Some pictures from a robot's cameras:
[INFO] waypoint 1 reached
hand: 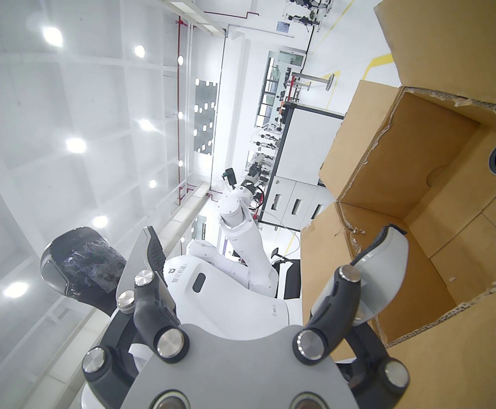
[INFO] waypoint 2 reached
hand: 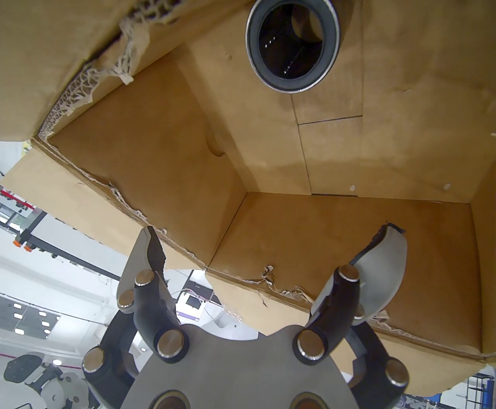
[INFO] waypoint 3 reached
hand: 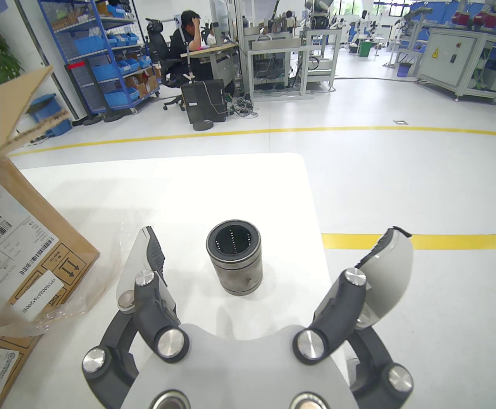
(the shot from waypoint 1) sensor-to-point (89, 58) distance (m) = 2.78
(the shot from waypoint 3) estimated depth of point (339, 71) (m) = 3.68
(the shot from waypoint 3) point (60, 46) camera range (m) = 2.39
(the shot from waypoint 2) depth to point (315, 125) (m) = 0.19
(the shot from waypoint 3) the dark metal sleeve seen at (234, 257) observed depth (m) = 0.16
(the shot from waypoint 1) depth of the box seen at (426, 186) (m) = 0.36
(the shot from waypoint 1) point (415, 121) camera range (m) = 0.30
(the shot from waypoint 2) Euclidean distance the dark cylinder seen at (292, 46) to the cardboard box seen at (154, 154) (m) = 0.16
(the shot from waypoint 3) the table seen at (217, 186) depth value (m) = 0.36
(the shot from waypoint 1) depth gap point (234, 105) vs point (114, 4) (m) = 2.35
